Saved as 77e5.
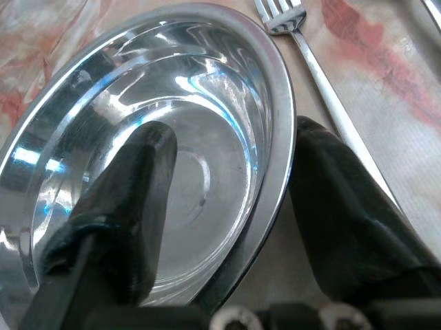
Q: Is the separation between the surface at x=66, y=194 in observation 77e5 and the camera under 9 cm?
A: no
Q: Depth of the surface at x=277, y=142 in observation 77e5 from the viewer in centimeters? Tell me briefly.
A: Somewhere near 7.1 cm.
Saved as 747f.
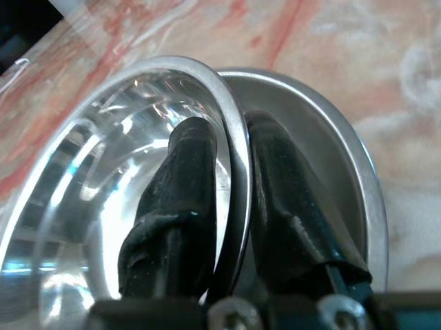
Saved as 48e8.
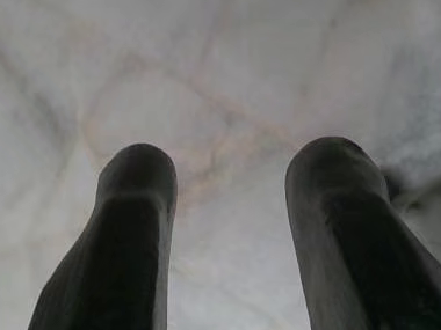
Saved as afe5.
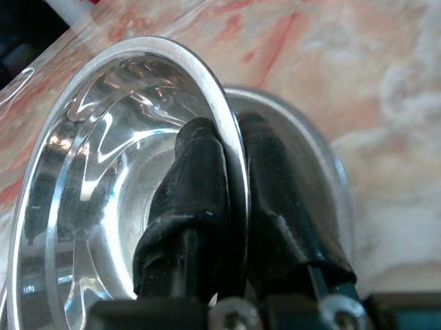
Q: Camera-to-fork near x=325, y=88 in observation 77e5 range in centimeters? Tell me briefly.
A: Looks like 11.1 cm.
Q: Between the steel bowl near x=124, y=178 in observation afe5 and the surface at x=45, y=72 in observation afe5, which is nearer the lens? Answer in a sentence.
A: The steel bowl near x=124, y=178 in observation afe5 is nearer the lens.
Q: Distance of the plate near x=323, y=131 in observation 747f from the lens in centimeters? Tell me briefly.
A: Its depth is about 12.1 cm.
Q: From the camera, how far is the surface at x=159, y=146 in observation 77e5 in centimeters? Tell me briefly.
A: Estimated at 8.0 cm.
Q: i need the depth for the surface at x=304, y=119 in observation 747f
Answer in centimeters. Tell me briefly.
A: That's 12.9 cm.
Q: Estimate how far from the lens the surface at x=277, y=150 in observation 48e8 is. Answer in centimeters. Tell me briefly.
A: 62.1 cm.
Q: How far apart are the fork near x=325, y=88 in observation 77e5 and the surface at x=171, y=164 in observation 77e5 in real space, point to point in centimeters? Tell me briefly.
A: Best guess: 6.9 cm.
